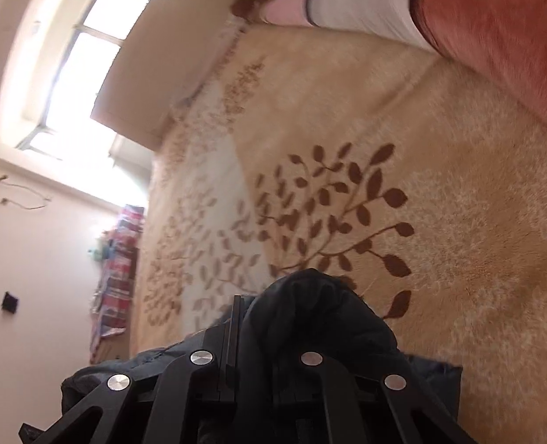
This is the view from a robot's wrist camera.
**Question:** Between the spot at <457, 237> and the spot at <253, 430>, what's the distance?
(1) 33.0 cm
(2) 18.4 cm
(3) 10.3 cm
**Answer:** 2

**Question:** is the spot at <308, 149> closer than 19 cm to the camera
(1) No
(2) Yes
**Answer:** 1

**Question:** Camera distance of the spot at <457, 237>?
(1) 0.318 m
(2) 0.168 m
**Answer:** 2

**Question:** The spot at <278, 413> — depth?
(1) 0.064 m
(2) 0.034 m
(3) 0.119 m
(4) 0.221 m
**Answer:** 1

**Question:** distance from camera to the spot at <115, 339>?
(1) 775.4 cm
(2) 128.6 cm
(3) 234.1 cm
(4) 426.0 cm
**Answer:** 2

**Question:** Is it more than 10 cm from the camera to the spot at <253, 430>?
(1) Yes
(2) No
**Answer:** 2

